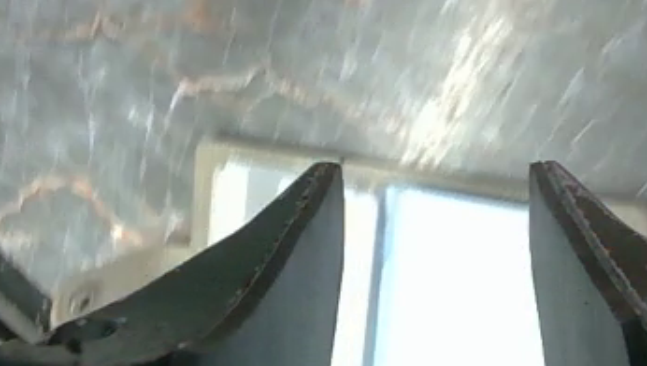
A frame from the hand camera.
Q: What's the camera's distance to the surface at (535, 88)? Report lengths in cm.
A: Roughly 23.7 centimeters.
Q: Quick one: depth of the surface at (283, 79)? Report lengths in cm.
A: Roughly 28.2 centimeters.
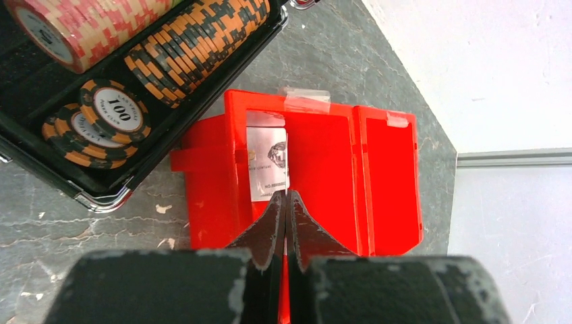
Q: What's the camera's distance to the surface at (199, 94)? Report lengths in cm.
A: Roughly 19.3 centimeters.
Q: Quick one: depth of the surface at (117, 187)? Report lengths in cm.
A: Roughly 15.0 centimeters.
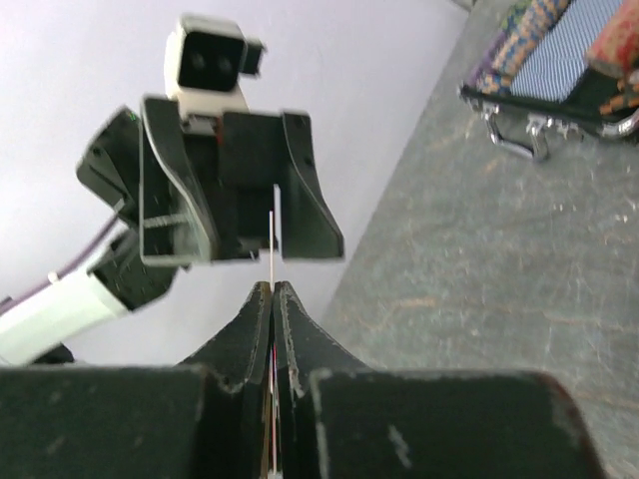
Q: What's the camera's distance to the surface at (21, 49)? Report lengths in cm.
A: Roughly 64.5 centimeters.
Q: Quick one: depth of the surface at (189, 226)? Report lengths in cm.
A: Roughly 21.6 centimeters.
